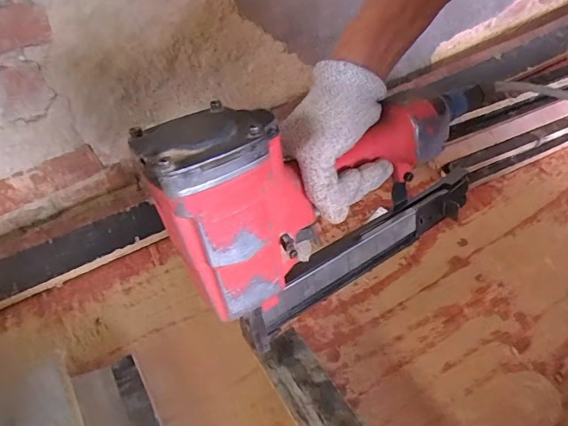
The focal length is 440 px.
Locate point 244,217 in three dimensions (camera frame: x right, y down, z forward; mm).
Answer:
(-25, 3, 291)

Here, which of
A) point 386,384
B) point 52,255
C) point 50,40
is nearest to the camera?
point 386,384

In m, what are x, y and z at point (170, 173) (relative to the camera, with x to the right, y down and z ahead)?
(-0.063, -0.022, 0.251)

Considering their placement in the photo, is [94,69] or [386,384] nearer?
[386,384]

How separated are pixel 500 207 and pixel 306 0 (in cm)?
41.8

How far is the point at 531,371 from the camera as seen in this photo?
45.4 cm

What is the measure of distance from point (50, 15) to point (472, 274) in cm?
58.2

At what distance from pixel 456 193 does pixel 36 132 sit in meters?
0.532

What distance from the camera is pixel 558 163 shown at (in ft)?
2.072

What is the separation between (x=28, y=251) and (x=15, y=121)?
17.0 cm

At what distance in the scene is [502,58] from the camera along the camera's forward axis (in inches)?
31.80

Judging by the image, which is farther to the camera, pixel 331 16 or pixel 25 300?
pixel 331 16

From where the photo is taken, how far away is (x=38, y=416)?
1.391ft

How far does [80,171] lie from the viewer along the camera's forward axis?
668 mm

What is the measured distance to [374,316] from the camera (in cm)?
51.5

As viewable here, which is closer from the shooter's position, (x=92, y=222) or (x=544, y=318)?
(x=544, y=318)

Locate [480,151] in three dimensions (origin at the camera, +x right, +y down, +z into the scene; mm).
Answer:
(294, -92, 629)

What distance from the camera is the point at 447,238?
0.569 metres

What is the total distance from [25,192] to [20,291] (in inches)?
5.65

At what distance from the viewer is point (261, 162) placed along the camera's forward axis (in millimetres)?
277

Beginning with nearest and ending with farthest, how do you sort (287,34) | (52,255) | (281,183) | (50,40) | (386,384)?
(281,183)
(386,384)
(50,40)
(52,255)
(287,34)

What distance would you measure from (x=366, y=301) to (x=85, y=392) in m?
0.306

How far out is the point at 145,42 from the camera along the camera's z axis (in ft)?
1.870
